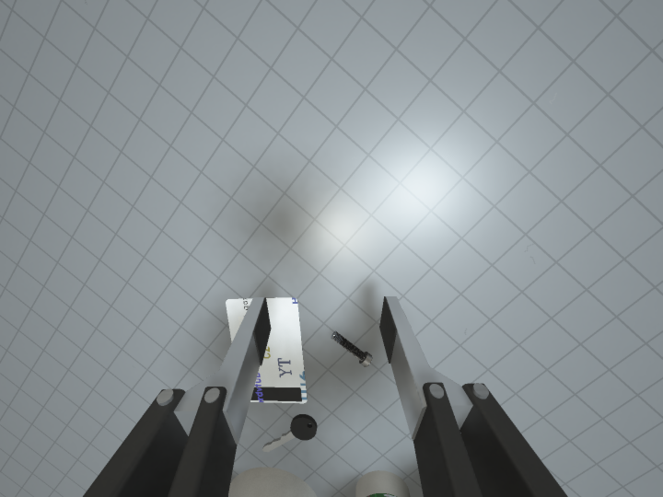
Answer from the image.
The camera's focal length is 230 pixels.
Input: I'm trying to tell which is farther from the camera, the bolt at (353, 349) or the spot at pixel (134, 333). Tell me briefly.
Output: The spot at pixel (134, 333) sits farther back.
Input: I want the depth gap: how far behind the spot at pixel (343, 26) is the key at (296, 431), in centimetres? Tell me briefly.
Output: Roughly 4.8 cm.
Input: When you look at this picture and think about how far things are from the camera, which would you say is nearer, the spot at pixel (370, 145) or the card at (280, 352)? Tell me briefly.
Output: The nearer one is the spot at pixel (370, 145).
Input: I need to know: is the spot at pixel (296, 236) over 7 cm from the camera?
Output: yes
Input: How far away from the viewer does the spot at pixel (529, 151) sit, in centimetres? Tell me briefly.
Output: 13.6 cm, roughly.
